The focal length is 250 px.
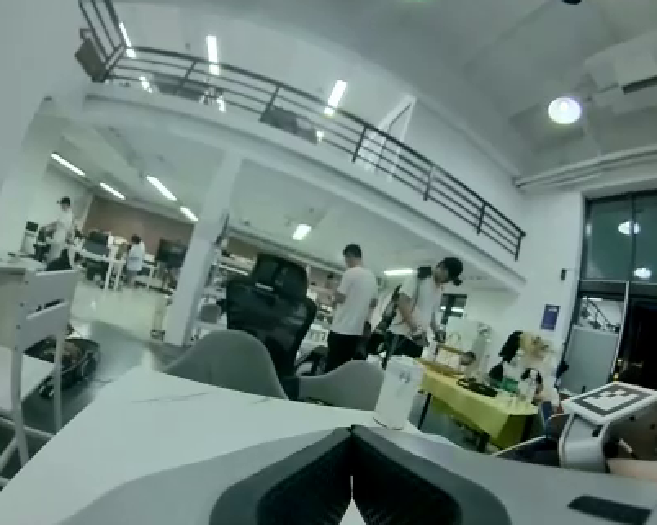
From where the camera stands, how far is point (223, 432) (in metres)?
0.336

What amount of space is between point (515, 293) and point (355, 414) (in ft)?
16.990

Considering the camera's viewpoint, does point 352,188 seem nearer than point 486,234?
Yes

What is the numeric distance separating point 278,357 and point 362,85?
547.9 centimetres

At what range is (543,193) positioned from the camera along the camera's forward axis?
4229 mm

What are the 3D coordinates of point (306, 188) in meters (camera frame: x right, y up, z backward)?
(-0.292, 0.977, -3.274)

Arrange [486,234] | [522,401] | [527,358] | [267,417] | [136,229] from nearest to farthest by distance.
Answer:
[267,417], [522,401], [527,358], [486,234], [136,229]

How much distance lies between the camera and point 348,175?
311.4cm

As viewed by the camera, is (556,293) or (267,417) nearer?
(267,417)

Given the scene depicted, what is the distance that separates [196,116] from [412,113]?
10.998 ft

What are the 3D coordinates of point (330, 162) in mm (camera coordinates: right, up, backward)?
(23, 1238, -3028)

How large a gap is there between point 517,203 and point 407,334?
4.621 meters

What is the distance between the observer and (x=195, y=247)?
259.1cm

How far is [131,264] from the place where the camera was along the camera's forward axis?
4.914 m

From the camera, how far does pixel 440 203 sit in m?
3.888

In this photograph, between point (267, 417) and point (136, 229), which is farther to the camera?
point (136, 229)

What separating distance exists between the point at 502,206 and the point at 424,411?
4.382 metres

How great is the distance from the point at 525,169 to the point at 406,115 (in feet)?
9.574

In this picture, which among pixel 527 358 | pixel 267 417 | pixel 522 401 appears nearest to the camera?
pixel 267 417

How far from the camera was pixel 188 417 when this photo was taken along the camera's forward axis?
343mm

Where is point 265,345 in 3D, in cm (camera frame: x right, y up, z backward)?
(-32.7, -42.0, -119.7)

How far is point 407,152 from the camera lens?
12.496 feet

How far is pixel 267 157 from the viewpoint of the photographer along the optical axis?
9.540 feet
